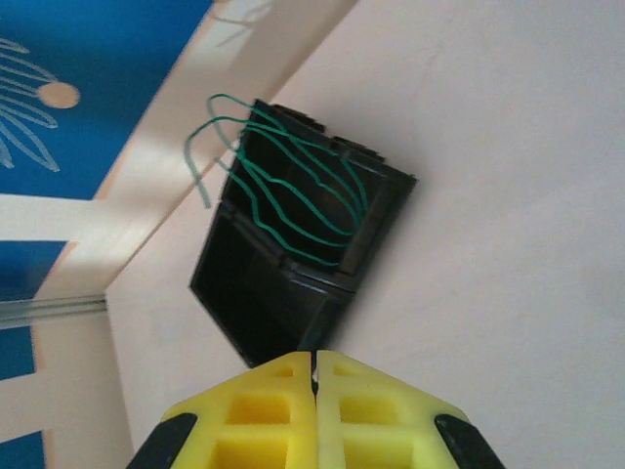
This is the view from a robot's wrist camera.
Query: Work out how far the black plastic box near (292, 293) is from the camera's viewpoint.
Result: About 45.7 centimeters.
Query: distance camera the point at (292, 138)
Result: About 37.7 centimeters.
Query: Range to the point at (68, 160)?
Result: About 47.9 centimeters.
